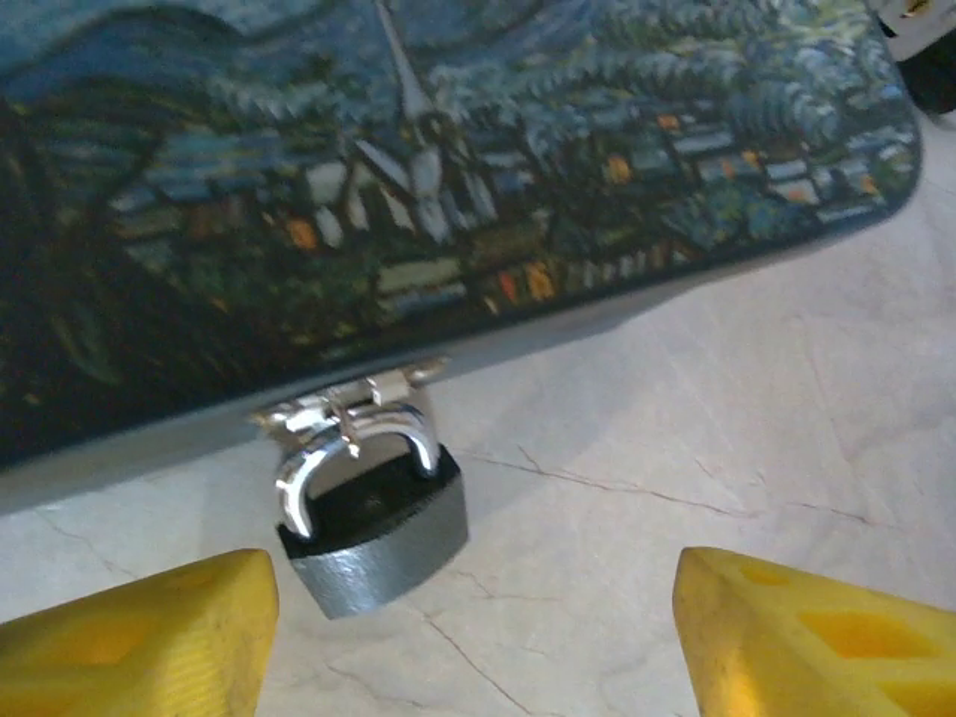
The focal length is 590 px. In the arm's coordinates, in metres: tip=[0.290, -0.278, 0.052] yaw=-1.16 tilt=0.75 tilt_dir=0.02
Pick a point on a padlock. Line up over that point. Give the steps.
Padlock: pixel (363, 541)
Spot straight below the gripper: (446, 571)
Error right in the picture ≈ -0.017 m
Error up in the picture ≈ 0.006 m
Picture right, in the arm's axes = (cos(yaw), sin(yaw)) = (cos(-1.16), sin(-1.16)) = (0.399, -0.917)
Picture up, in the arm's axes = (-sin(yaw), cos(yaw)) = (0.917, 0.399)
Move = error right · picture right + error up · picture up = -0.017 · (0.399, -0.917) + 0.006 · (0.917, 0.399) = (-0.001, 0.018) m
Target = tip + move = (0.290, -0.278) + (-0.001, 0.018) = (0.289, -0.260) m
Length of the move = √((-0.001)² + 0.018²) = 0.018 m
Lined up before moving (within 0.02 m)? 0.018 < 0.02, so yes
